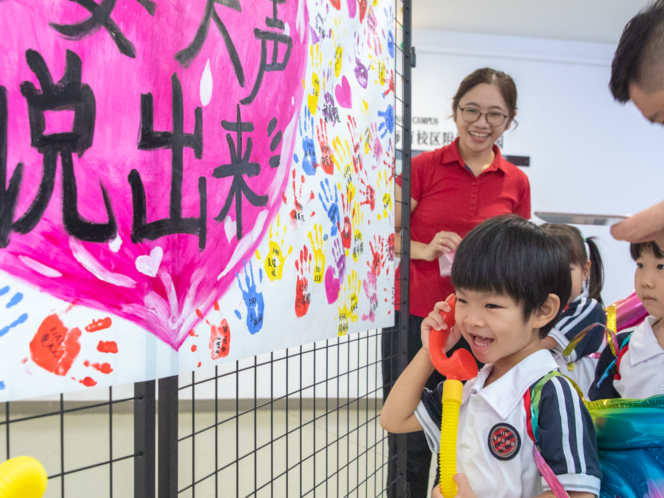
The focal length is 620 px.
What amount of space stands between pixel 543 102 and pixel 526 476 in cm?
477

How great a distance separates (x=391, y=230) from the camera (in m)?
1.72

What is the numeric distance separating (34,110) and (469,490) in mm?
793

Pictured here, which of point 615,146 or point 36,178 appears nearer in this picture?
point 36,178

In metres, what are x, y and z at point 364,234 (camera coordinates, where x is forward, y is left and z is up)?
(1.52, -0.08, 0.03)

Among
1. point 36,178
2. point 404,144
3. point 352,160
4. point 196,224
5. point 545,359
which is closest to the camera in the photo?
point 36,178

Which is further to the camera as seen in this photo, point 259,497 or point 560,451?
point 259,497

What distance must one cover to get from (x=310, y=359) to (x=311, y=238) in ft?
9.35

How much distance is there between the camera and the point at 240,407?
3.99m

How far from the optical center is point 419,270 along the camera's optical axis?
1.83 metres

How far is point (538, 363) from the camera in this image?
103 cm

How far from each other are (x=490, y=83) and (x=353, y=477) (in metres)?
1.88

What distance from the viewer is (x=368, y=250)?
1.54m

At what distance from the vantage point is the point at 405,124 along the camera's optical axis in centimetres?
189

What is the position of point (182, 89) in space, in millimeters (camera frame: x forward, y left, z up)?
(832, 204, 215)

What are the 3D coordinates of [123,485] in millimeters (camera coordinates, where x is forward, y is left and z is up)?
(2727, 962, -1093)

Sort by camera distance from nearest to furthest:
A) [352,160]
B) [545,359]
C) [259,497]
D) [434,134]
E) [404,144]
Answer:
[545,359]
[352,160]
[404,144]
[259,497]
[434,134]

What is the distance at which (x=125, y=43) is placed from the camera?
731 mm

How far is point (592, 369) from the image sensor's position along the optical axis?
1.57 meters

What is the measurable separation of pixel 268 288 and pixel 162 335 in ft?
0.98

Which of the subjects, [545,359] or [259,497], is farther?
[259,497]

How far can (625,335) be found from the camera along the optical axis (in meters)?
1.64

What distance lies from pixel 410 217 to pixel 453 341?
2.20ft
